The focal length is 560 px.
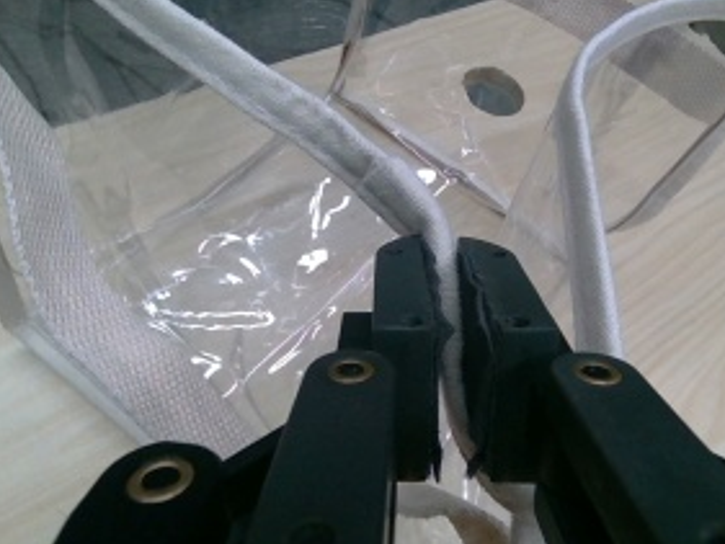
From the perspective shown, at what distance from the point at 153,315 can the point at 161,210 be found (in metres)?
0.067

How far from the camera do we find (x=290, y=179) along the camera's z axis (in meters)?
0.350

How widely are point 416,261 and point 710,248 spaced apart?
37.4 cm

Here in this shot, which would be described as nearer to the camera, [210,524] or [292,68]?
[210,524]

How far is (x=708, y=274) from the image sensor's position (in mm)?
374

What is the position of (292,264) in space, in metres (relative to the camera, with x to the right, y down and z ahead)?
(-0.040, -0.005, 0.330)

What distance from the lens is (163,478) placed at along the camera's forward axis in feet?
0.205

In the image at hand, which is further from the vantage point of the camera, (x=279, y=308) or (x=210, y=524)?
(x=279, y=308)

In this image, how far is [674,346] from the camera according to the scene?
344 millimetres

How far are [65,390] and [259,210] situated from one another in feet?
0.456

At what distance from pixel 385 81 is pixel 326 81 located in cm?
4.4

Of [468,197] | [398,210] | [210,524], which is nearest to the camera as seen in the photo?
[210,524]

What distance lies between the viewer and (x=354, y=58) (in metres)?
0.413

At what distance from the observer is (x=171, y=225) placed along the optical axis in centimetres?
33.0

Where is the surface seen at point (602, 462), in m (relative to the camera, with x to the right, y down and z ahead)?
(0.025, 0.020, 0.057)

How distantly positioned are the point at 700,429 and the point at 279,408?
24.5 centimetres

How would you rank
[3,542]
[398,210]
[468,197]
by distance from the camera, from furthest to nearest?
[468,197] > [3,542] > [398,210]

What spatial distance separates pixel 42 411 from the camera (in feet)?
0.895

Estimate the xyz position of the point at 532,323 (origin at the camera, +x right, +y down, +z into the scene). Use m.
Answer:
(0.025, 0.007, 0.080)

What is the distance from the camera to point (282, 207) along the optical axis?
343mm

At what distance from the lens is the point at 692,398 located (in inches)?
12.98

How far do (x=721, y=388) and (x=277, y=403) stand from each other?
27.0 cm

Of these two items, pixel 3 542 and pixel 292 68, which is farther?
pixel 292 68
